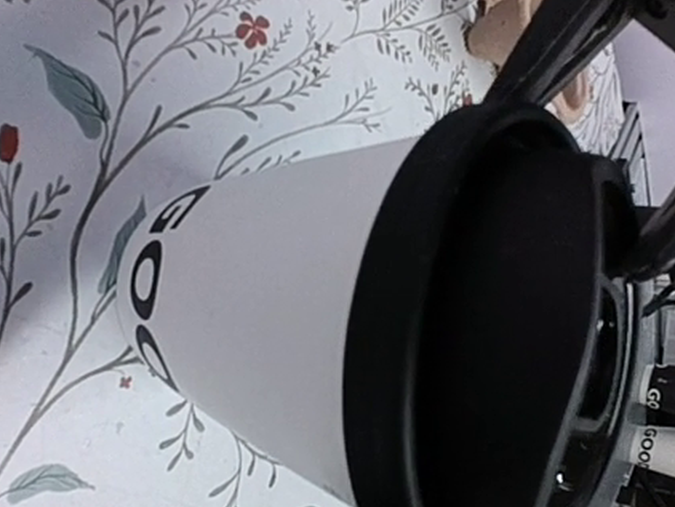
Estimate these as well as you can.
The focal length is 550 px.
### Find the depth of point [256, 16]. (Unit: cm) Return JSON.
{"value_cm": 17.1}

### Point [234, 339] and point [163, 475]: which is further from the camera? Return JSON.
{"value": "point [163, 475]"}

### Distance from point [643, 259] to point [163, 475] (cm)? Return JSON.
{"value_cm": 14.9}

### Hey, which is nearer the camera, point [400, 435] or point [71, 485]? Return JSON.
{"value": "point [400, 435]"}

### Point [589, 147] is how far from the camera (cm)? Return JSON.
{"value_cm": 42.2}

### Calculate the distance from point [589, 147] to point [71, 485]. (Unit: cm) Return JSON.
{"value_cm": 43.6}

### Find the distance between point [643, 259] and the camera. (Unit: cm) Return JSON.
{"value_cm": 9.1}

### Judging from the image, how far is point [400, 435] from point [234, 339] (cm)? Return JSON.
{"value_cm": 4.0}

